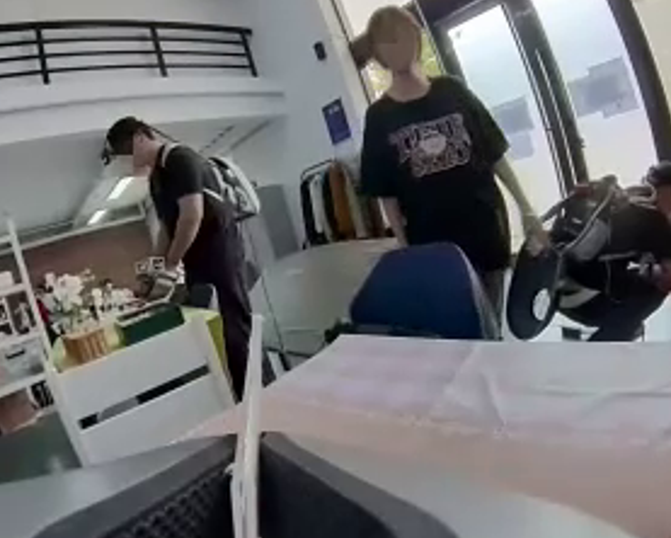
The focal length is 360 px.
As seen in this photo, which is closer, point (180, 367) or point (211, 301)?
point (180, 367)

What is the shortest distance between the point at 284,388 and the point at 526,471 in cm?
37.5

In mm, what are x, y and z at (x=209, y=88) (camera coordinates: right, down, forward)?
(-1284, -1935, 3464)

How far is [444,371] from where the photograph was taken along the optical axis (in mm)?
505

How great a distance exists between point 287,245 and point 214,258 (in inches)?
119.20

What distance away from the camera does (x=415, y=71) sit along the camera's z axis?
3.849 ft

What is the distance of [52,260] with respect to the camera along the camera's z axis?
5.375 m

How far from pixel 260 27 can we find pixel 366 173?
13.256 ft

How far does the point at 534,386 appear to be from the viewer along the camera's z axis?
410 millimetres

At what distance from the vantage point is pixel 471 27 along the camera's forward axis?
9.846ft

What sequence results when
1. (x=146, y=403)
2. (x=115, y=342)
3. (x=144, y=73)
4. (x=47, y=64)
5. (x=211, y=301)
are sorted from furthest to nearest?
(x=144, y=73), (x=47, y=64), (x=211, y=301), (x=115, y=342), (x=146, y=403)

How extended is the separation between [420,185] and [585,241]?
2.750 feet

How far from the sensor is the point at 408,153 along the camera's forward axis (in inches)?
47.86

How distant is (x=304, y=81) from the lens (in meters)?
3.962

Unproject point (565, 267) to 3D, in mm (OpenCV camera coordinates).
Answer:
(1017, 0, 1542)

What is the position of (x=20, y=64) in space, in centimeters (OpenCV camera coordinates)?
(-290.0, -198.2, 236.7)

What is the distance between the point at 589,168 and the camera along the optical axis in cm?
279.3

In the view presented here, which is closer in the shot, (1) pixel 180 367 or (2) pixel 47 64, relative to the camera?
(1) pixel 180 367

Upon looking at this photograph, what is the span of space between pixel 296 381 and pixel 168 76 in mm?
4069

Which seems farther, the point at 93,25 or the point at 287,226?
the point at 287,226

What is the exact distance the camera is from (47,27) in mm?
2465

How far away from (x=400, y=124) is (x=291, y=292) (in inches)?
104.74

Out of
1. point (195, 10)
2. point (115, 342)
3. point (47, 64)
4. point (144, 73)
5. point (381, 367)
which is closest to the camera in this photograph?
point (381, 367)
